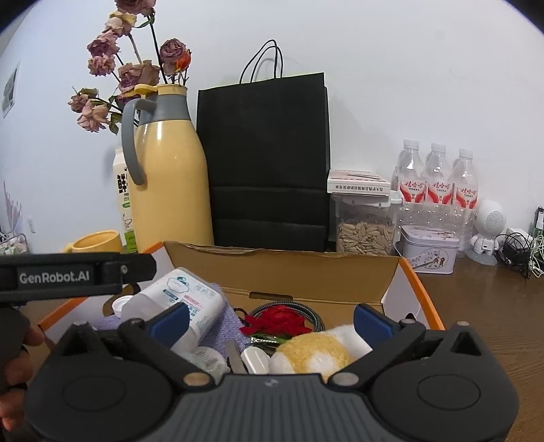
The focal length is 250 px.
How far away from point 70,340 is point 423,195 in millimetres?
522

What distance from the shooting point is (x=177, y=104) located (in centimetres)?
33.2

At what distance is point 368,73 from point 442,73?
6.88 inches

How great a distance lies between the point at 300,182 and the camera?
41.5 centimetres

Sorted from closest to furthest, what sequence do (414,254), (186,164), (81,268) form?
(81,268) < (186,164) < (414,254)

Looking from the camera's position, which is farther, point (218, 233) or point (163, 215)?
point (218, 233)

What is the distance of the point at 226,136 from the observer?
435 millimetres

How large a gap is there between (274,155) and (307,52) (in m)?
0.27

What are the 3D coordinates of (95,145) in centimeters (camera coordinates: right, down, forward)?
(-60.1, -34.1, 65.3)

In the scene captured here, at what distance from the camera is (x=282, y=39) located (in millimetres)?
420

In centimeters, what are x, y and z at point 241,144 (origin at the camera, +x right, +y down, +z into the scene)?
(-5.6, -18.3, 43.2)

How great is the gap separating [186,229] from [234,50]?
0.44 metres

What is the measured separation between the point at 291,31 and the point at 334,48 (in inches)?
4.15

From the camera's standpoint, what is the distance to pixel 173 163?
333mm

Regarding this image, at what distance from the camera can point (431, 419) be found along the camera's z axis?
0.04 meters

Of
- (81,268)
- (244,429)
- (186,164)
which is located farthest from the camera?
(186,164)

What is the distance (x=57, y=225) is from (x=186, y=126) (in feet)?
3.38

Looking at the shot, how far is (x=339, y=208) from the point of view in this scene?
0.40 m

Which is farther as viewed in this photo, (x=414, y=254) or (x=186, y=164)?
(x=414, y=254)

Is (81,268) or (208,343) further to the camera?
(208,343)

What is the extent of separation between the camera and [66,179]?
750 millimetres

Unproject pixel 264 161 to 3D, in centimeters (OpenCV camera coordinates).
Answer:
(-1.3, -14.7, 42.6)

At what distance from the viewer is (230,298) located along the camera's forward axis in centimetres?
33.3
